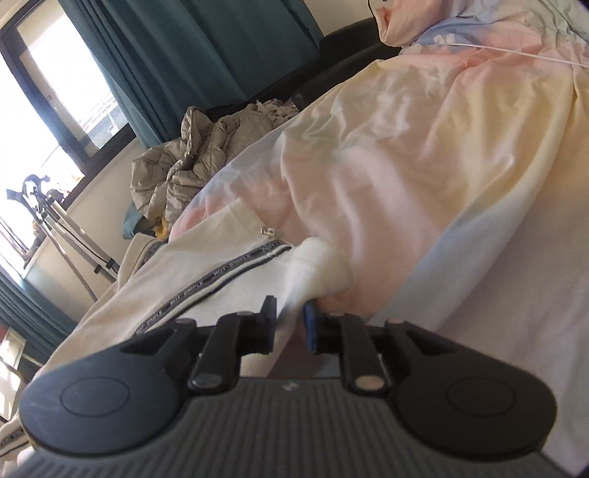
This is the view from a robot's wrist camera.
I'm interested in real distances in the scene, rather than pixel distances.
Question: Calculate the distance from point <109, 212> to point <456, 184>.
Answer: around 158.2 centimeters

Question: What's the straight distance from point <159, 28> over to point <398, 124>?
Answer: around 139.6 centimeters

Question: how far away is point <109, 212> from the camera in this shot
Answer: around 129.6 centimeters

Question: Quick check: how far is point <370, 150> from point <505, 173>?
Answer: around 16.5 centimeters

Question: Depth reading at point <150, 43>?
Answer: around 100.7 centimeters

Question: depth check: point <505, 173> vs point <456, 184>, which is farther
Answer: point <456, 184>

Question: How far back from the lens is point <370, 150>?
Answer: around 30.1 centimeters

